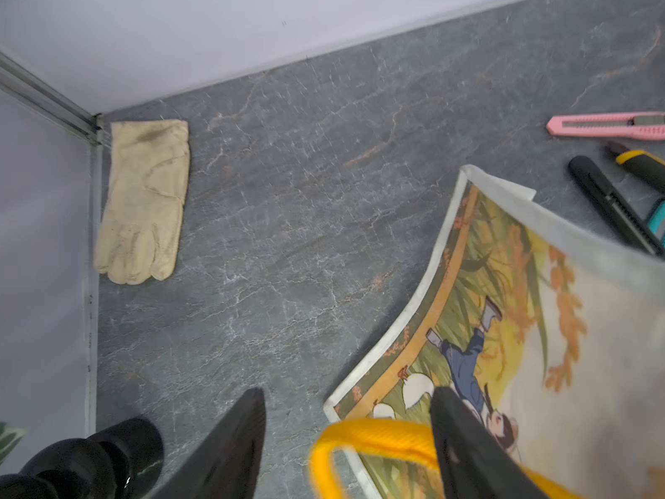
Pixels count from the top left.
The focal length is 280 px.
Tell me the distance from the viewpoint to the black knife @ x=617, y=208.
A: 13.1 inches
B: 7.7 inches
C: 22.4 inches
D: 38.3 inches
A
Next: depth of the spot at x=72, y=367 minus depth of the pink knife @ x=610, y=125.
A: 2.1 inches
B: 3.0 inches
B
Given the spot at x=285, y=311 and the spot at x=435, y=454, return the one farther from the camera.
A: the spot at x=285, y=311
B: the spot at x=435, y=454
A
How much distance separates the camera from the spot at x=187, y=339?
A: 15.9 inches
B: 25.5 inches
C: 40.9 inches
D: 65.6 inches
A
